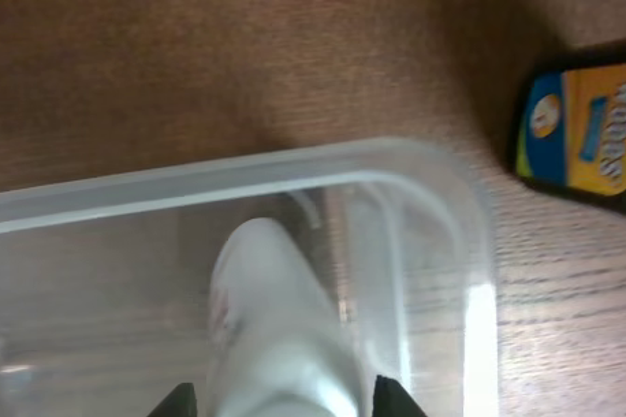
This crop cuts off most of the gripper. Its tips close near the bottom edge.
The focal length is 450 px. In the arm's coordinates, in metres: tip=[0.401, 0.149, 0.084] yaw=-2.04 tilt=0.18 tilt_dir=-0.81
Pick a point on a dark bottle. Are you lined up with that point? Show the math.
Dark bottle: at (600, 130)
Spot straight below the gripper: (255, 272)
Offset right in the image ≈ 0.097 m
Offset up in the image ≈ 0.057 m
Image right, in the arm's axes = (cos(yaw), sin(yaw)) = (cos(-2.04), sin(-2.04)) = (-0.452, -0.892)
Image up, in the arm's axes = (-sin(yaw), cos(yaw)) = (0.892, -0.452)
Move = offset right · image right + offset up · image up = 0.097 · (-0.452, -0.892) + 0.057 · (0.892, -0.452) = (0.007, -0.112) m
Target = tip + move = (0.401, 0.149) + (0.007, -0.112) = (0.408, 0.037) m
Distance to move = √(0.007² + (-0.112)²) = 0.112 m
Lined up (within 0.02 m)? 0.112 ≥ 0.02, so no
